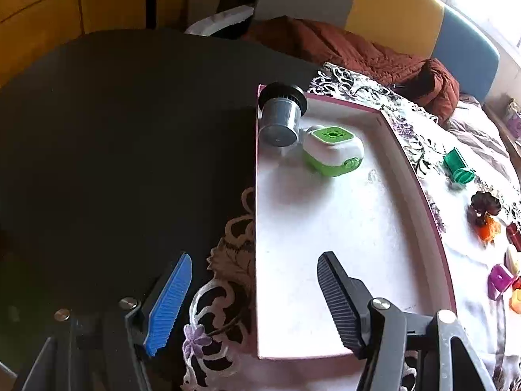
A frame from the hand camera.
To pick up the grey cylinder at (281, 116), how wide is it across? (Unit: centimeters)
around 4.2 centimeters
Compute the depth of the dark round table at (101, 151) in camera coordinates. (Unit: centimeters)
around 22.6 centimeters
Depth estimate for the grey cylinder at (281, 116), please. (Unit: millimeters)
around 233 millimeters
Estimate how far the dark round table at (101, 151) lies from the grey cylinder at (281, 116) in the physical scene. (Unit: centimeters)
around 19.7 centimeters
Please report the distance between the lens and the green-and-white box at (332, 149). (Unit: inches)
around 8.2 inches
